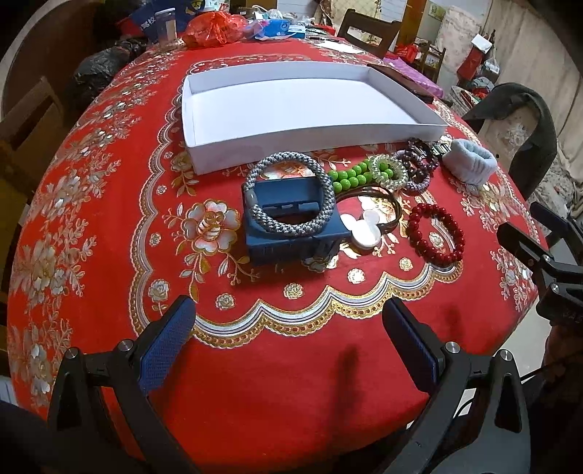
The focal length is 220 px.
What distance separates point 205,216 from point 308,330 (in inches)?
4.43

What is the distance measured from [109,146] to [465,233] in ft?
1.444

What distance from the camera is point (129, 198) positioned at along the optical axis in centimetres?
17.1

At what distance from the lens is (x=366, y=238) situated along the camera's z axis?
0.522 ft

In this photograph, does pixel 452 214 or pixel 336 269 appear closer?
pixel 336 269

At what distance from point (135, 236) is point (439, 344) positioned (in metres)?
0.207

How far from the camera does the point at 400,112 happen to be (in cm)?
28.8

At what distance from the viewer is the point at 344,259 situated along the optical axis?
6.17 inches

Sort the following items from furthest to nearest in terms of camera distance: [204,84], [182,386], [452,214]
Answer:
[204,84]
[452,214]
[182,386]

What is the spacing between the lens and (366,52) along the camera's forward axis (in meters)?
0.545

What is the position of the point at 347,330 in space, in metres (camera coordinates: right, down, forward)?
(0.038, 0.058, 0.132)

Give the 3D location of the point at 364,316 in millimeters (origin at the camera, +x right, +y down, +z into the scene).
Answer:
(51, 51, 137)

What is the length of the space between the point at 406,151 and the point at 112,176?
328 millimetres

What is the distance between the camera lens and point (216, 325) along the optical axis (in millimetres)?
128

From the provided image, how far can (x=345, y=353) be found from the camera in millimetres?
125

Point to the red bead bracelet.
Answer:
[435,233]

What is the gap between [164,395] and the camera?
100 mm

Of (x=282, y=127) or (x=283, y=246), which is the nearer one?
(x=283, y=246)

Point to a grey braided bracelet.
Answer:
[290, 197]
